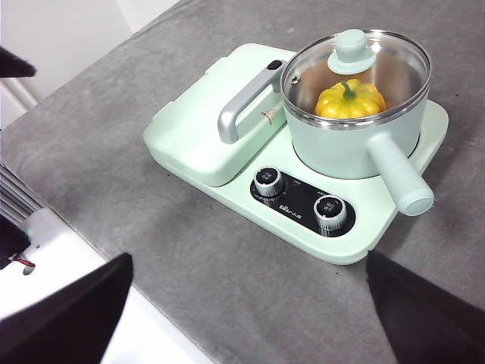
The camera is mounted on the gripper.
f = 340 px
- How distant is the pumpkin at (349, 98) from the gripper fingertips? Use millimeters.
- approximately 329 mm
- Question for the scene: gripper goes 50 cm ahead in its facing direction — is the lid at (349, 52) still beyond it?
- nope
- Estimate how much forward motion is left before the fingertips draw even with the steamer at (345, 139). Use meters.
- approximately 0.234 m
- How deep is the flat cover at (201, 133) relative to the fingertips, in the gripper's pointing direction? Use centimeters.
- approximately 34.8 cm
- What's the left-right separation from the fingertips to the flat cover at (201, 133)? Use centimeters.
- 6.4 cm to the left
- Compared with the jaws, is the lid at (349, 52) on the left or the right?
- right
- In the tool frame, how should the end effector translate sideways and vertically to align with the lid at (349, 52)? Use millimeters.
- 98 mm to the right, 68 mm up
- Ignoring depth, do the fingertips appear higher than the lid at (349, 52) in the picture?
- nope
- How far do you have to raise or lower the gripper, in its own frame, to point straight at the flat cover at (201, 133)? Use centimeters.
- 3.5 cm down
